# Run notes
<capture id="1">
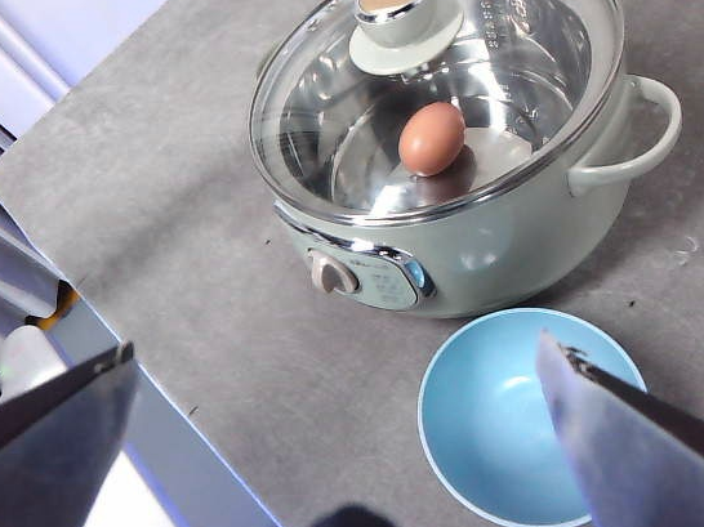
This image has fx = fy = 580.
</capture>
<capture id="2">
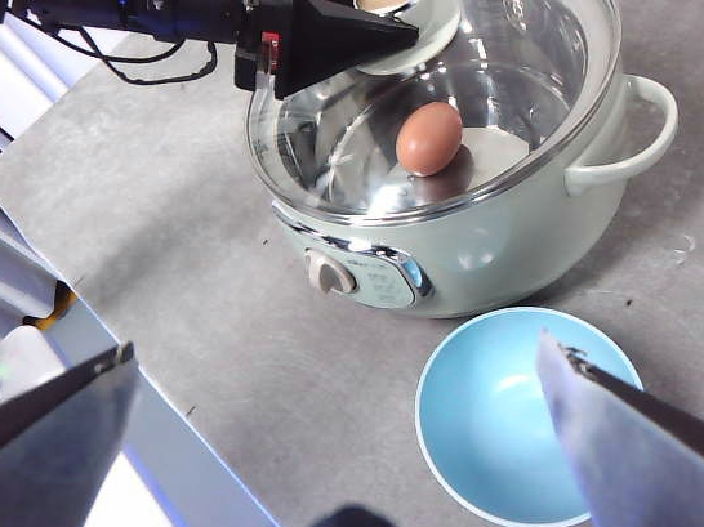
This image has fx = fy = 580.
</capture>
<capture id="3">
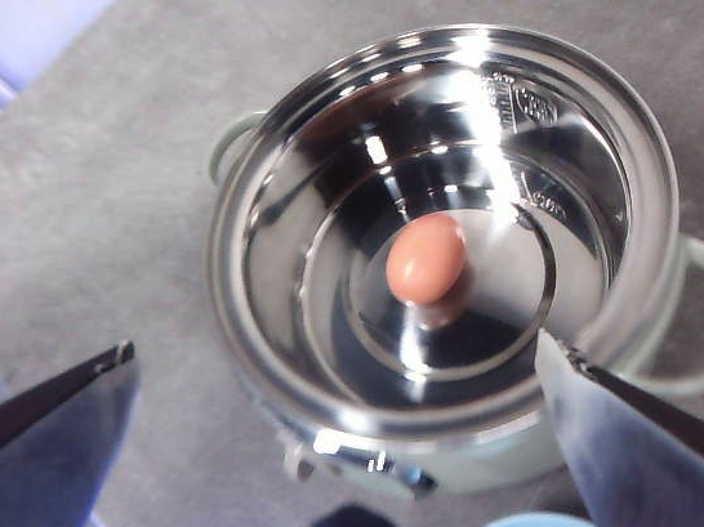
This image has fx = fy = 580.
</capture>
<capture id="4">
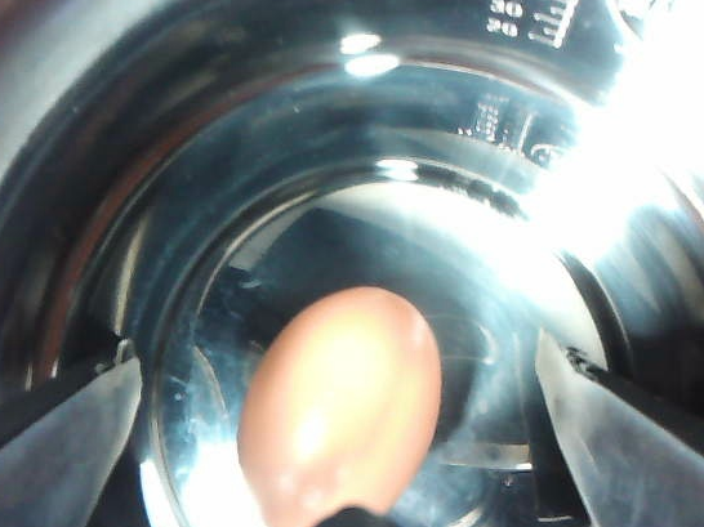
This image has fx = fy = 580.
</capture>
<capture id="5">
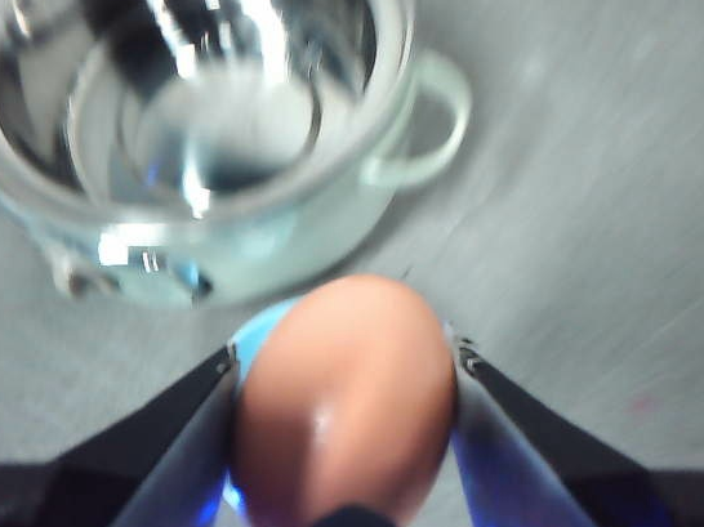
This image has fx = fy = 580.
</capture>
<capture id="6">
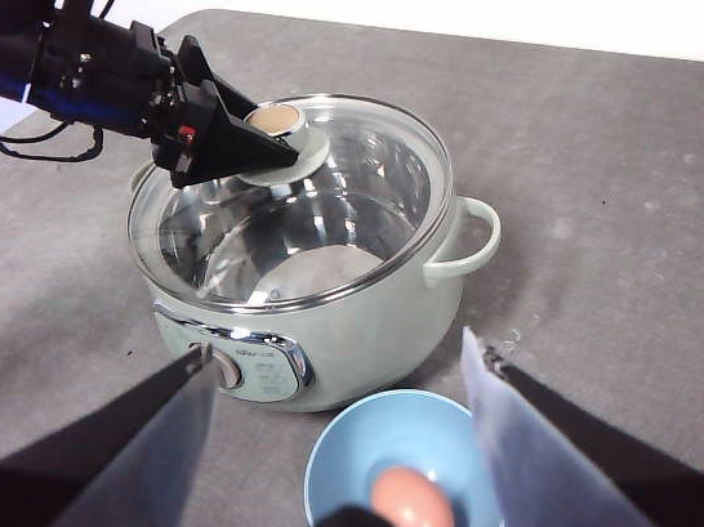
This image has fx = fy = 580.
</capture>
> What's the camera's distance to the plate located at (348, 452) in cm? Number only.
38.8
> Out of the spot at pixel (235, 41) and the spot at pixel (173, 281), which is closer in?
spot at pixel (173, 281)
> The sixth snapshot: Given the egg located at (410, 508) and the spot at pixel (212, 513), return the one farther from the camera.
spot at pixel (212, 513)
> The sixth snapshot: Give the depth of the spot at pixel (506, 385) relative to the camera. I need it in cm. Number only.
10.8
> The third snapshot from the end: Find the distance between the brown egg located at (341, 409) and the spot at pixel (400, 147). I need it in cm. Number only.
8.1
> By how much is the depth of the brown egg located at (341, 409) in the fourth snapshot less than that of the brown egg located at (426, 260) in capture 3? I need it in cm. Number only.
21.7
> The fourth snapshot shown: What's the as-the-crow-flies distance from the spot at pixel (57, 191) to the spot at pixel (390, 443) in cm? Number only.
8.1
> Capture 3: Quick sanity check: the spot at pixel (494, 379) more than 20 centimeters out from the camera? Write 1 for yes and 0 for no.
1
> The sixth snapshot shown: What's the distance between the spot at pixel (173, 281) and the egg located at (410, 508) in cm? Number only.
20.7
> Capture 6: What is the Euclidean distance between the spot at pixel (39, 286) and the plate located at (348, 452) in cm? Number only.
39.1
